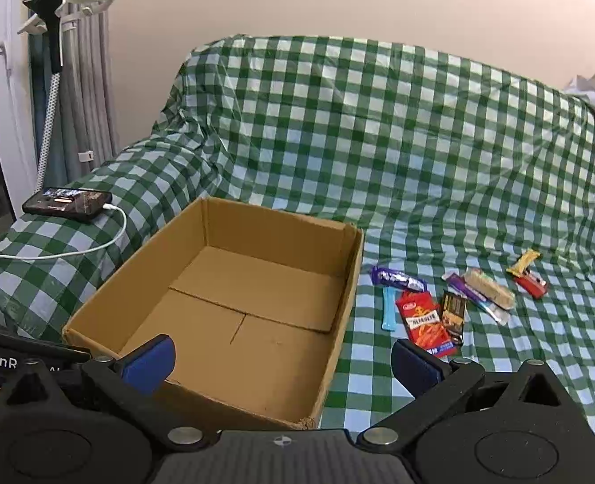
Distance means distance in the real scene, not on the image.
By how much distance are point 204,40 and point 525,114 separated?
36.77 inches

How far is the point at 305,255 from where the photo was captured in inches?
21.94

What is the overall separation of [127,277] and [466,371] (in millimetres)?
440

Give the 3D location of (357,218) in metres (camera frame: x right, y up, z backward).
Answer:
(0.137, 0.055, -0.757)

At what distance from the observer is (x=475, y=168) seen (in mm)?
715

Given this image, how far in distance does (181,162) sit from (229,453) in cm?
73.1

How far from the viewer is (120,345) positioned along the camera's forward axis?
0.411 metres

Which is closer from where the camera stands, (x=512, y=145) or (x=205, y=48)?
(x=512, y=145)

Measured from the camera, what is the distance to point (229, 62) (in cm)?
75.5

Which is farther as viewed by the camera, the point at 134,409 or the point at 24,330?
the point at 24,330

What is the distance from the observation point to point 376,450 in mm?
52

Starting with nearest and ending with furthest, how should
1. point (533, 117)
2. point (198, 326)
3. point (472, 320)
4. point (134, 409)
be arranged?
1. point (134, 409)
2. point (198, 326)
3. point (472, 320)
4. point (533, 117)

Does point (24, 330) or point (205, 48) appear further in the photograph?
point (205, 48)

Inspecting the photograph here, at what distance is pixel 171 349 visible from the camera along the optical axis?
122 mm

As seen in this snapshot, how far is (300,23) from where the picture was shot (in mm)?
787

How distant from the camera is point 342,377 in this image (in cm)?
42.6

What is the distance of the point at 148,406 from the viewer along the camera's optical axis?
0.063m

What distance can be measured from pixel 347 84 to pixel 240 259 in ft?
1.580

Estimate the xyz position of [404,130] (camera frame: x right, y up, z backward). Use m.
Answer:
(0.254, 0.266, -0.730)

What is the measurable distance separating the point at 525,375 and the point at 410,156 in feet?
2.434

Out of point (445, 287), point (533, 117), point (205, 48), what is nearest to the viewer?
point (445, 287)

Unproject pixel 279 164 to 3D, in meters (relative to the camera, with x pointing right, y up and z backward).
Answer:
(-0.043, 0.193, -0.812)

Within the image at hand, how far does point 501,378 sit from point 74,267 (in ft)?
1.627
